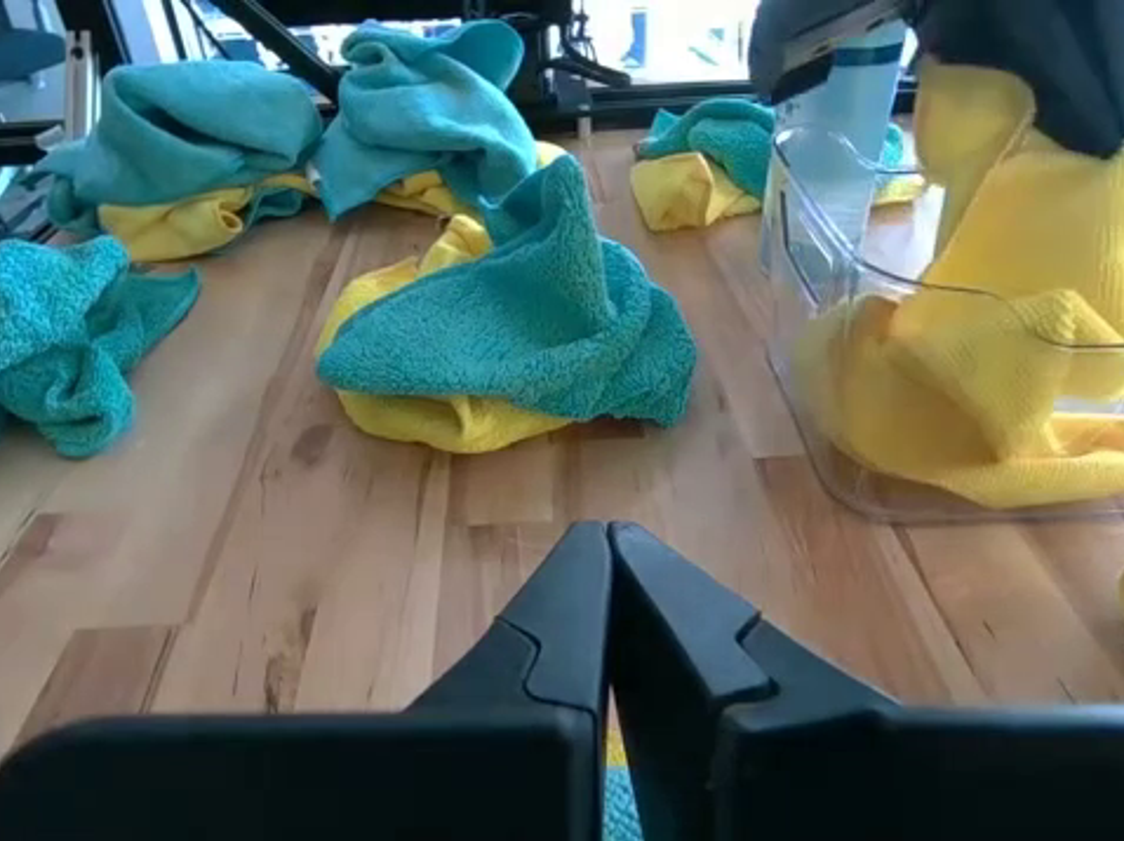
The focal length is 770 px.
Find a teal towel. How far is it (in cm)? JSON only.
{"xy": [22, 344], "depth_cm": 33.8}
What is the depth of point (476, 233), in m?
0.405
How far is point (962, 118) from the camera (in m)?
0.265
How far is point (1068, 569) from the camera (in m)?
0.278
